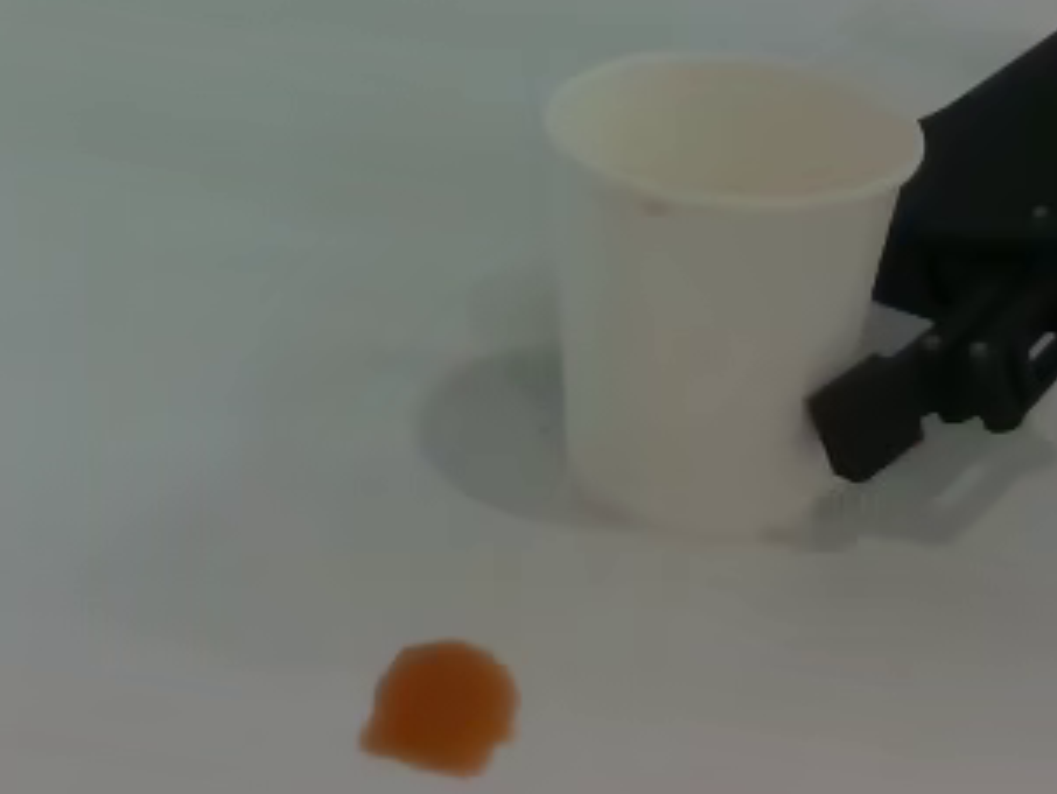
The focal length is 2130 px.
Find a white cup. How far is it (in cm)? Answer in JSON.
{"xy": [715, 285], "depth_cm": 38.5}
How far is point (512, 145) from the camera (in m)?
0.607
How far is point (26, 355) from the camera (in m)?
0.496
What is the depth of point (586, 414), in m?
0.433
